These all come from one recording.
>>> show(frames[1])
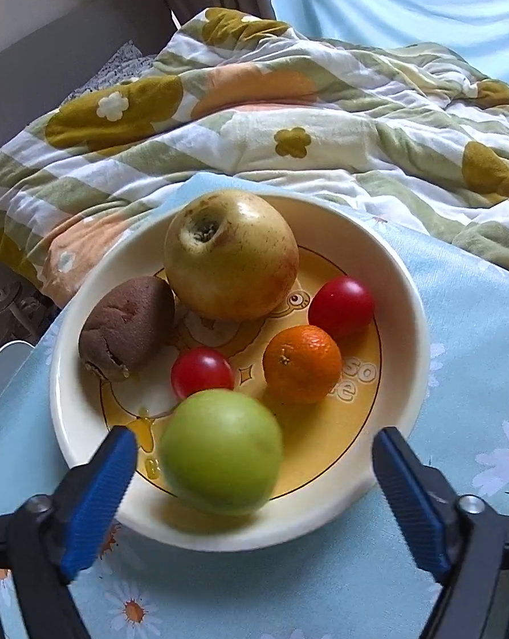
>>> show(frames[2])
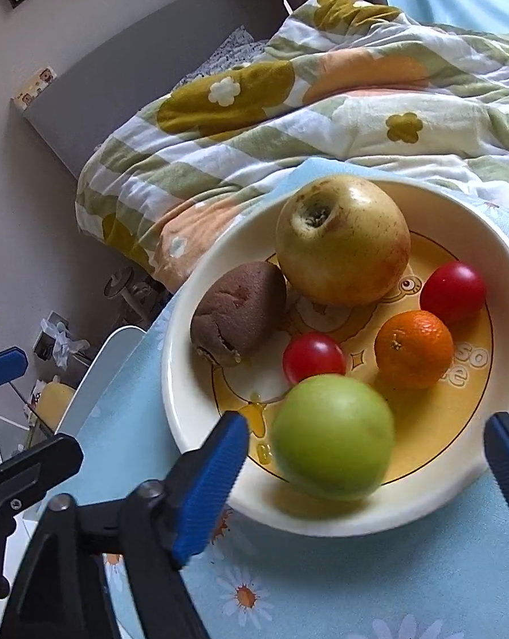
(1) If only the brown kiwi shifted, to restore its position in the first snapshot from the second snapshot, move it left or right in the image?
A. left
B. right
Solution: A
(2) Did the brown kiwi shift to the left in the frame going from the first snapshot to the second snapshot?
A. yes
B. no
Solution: B
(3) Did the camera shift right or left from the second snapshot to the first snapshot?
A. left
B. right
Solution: B
